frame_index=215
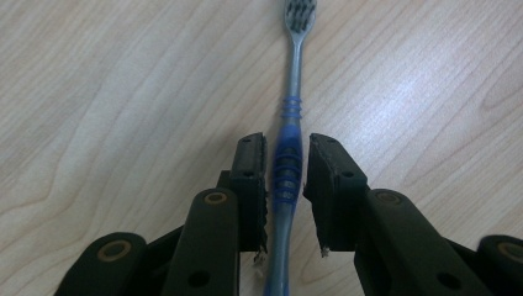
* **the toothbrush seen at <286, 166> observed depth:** 10.0 centimeters
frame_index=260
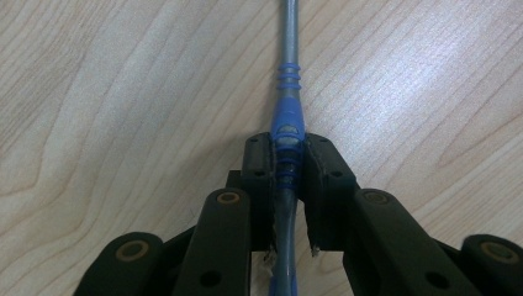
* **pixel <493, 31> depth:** 10.0 centimeters
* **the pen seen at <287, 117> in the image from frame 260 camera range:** 8.5 centimeters
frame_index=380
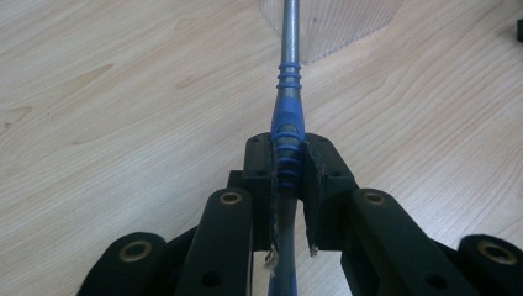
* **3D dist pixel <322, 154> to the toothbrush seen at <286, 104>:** 3.0 centimeters
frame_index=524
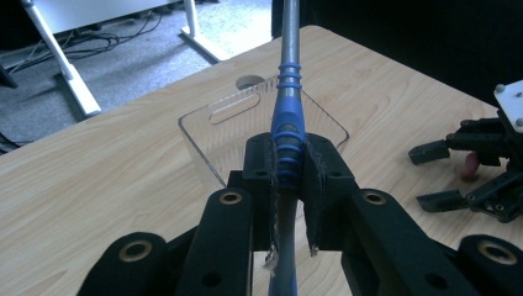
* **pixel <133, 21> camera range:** 190.4 centimeters
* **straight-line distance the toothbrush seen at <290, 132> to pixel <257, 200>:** 3.5 centimeters
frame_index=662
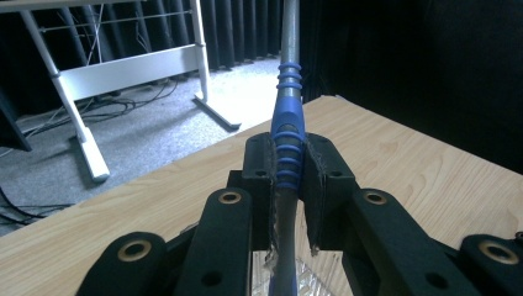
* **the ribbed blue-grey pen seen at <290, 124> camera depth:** 10.6 centimeters
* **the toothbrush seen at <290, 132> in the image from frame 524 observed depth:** 10.3 centimeters
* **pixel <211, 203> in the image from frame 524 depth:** 7.1 centimeters
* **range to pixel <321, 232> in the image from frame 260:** 7.8 centimeters
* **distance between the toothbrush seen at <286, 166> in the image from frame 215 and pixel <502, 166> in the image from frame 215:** 10.8 centimeters
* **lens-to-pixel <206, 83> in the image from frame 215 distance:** 12.0 centimeters
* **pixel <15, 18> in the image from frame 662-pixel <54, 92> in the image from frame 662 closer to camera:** pixel <15, 18> in the image from frame 662
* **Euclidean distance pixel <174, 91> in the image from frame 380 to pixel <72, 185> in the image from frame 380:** 10.4 centimeters
